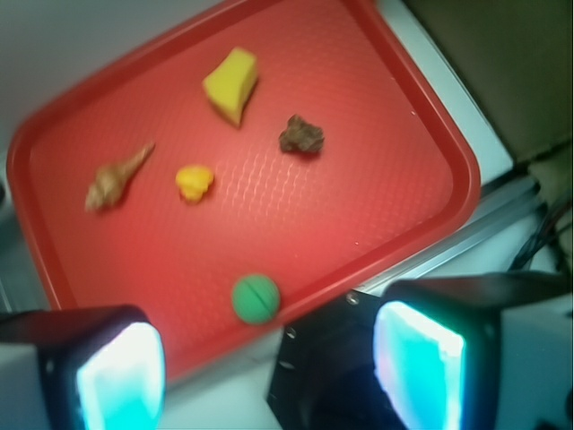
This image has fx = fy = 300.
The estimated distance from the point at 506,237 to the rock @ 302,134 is 21 centimetres.
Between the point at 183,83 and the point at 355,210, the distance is 21 centimetres.
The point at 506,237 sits 26 centimetres from the camera.
